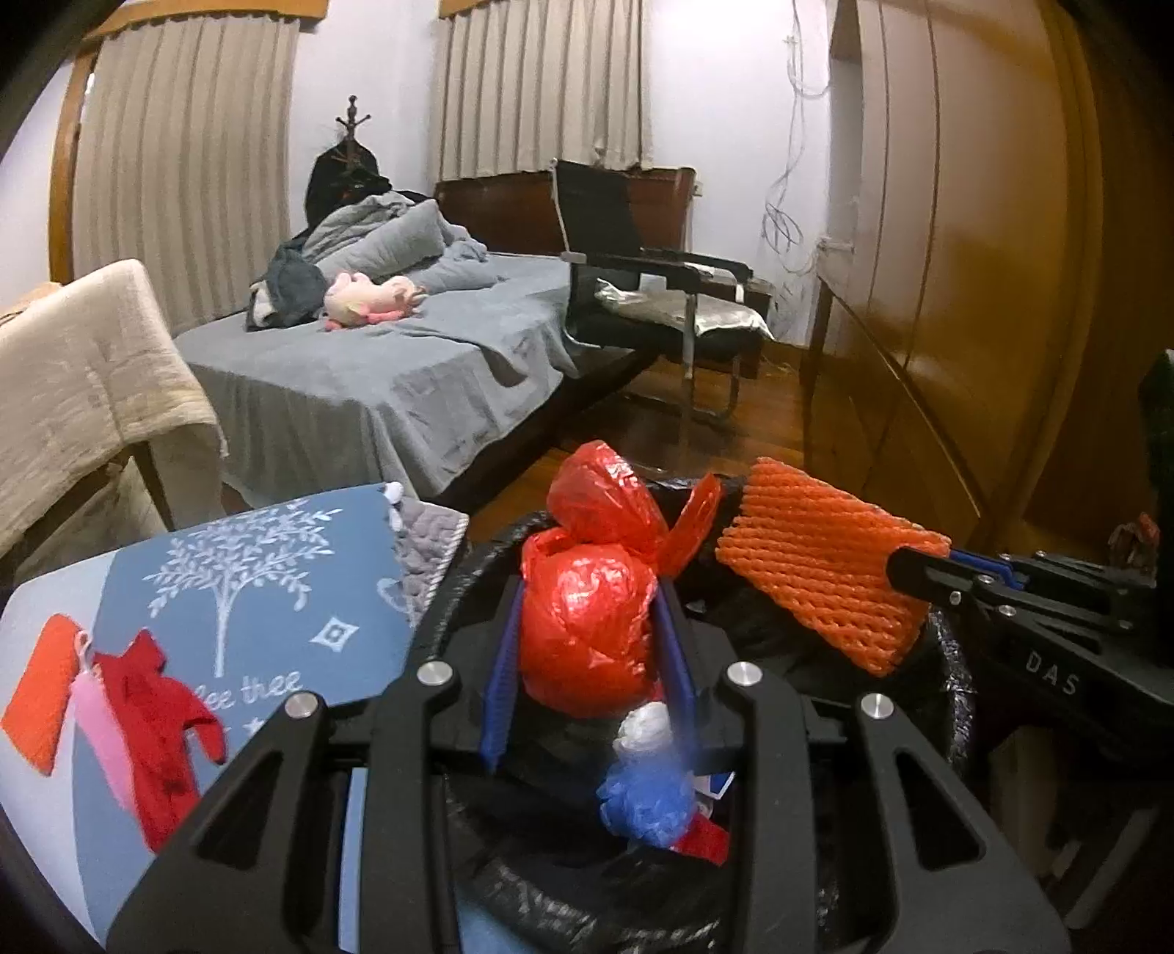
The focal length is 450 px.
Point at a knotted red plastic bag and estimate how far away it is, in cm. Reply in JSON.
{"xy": [588, 571], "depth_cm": 11.2}
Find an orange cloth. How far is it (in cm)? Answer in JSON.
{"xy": [817, 548], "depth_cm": 19.6}
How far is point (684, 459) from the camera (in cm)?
127.9
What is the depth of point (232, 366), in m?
0.95
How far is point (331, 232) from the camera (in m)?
1.36
